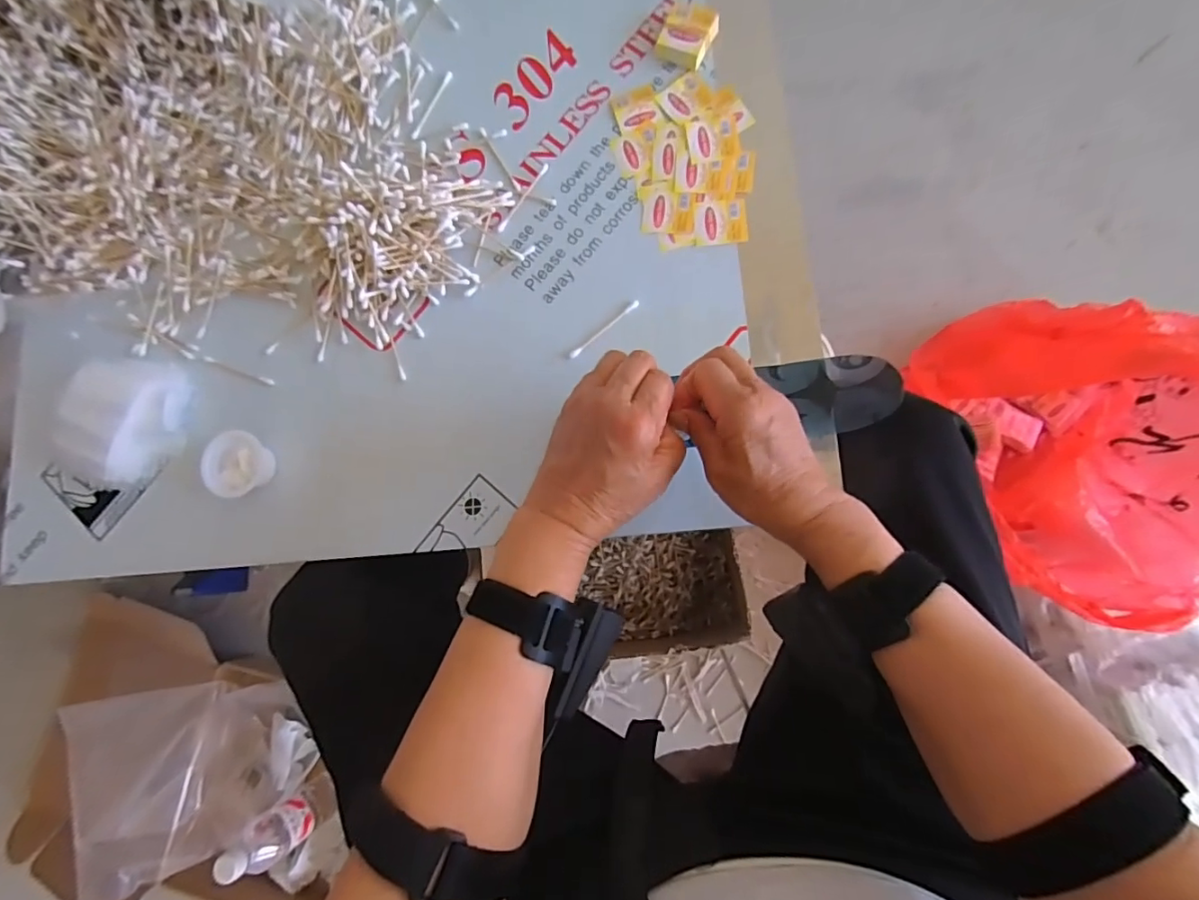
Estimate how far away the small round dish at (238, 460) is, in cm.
45.1
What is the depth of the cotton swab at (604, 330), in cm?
45.2
